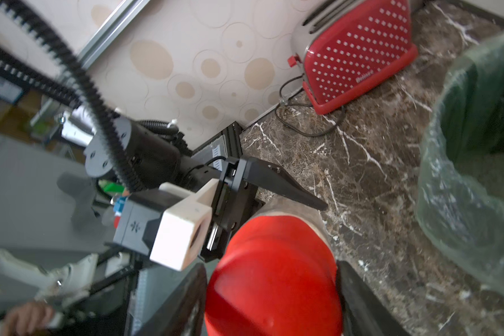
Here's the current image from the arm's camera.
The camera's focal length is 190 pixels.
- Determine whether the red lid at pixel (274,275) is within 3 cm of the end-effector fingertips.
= Yes.
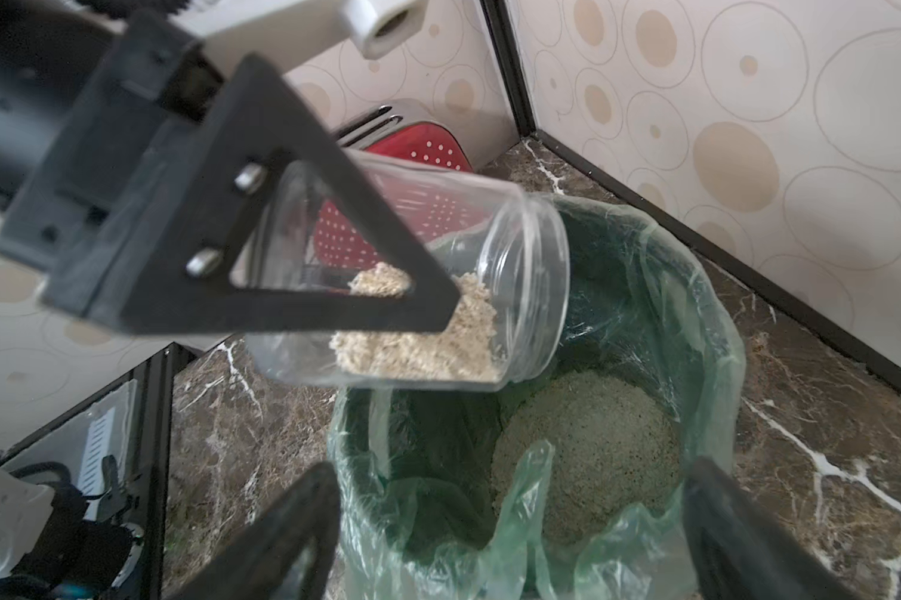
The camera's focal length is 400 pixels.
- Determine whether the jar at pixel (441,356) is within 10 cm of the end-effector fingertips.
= Yes.
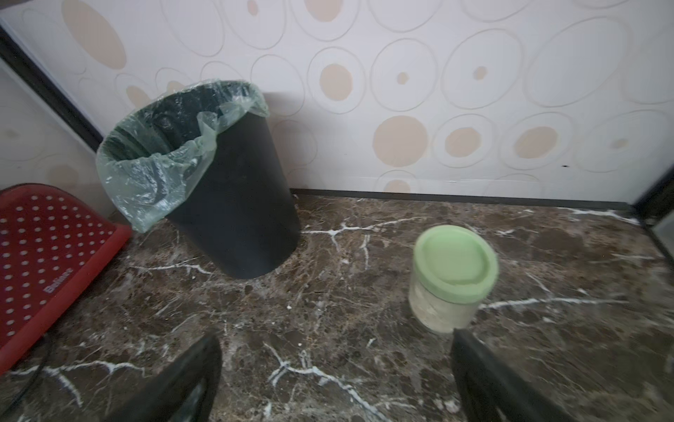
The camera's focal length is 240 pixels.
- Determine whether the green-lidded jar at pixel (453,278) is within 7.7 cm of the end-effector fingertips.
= No.
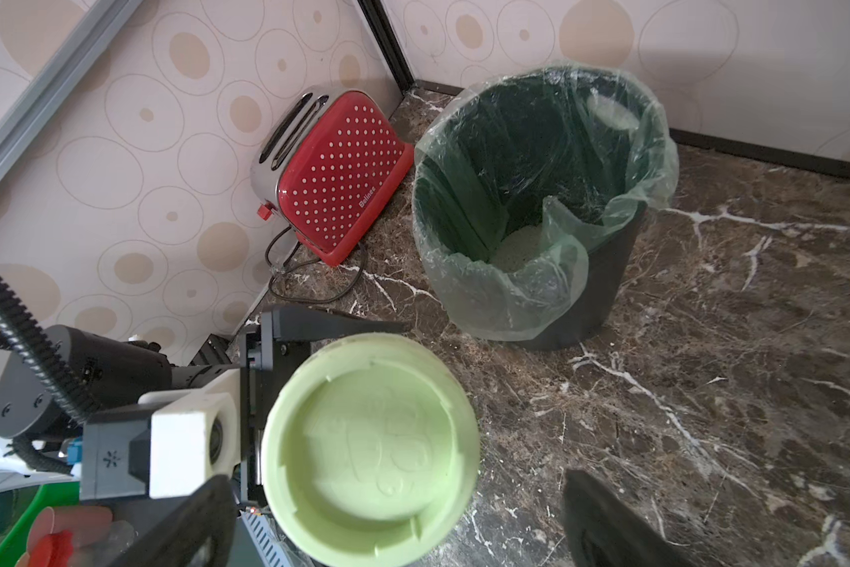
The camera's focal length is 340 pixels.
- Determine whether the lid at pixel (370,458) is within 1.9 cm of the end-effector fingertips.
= No.
